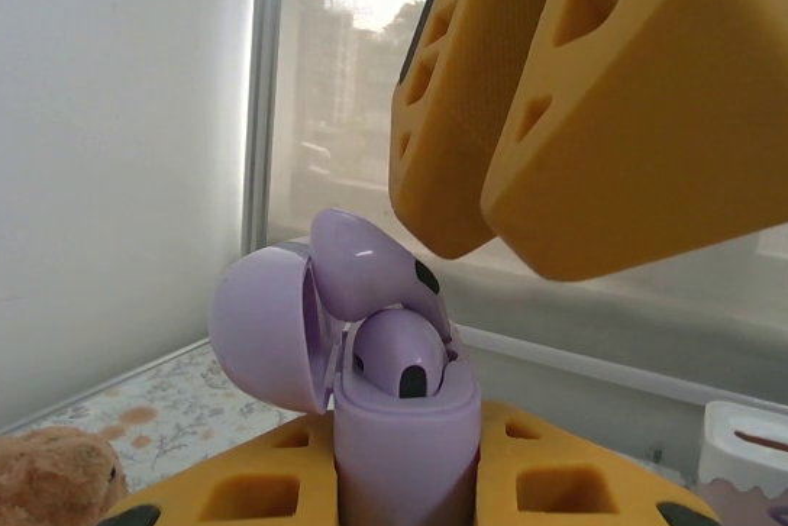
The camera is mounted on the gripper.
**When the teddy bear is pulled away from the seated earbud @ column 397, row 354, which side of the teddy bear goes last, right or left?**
right

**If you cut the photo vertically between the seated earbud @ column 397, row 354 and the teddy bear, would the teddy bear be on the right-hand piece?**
no

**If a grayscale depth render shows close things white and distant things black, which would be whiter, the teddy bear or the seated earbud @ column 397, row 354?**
the seated earbud

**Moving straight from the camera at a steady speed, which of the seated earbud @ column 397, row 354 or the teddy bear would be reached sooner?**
the seated earbud

